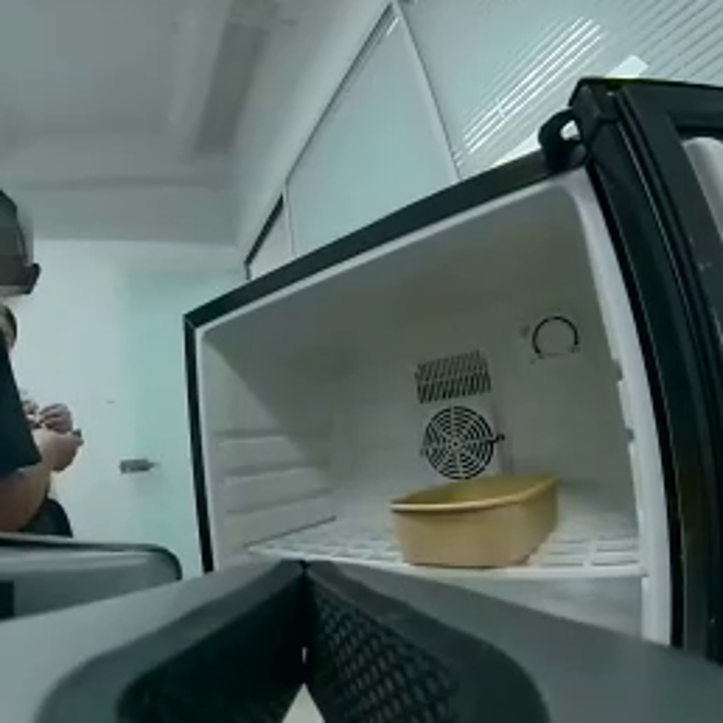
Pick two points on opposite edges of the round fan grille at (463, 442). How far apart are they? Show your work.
True span ~ 7.7 cm
Edge pixels: (424, 442), (494, 442)
Apparent span = 494 - 424 = 70 px
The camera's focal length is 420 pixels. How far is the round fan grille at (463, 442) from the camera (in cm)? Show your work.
Depth = focal length * true span / apparent span = 420 * 7.7 / 70 = 46.2 cm
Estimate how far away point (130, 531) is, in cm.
229.7
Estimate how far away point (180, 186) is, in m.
2.923
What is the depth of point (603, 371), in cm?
36.4
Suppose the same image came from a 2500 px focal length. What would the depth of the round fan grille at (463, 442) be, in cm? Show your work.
Depth = focal length * true span / apparent span = 2500 * 7.7 / 70 = 275.0 cm
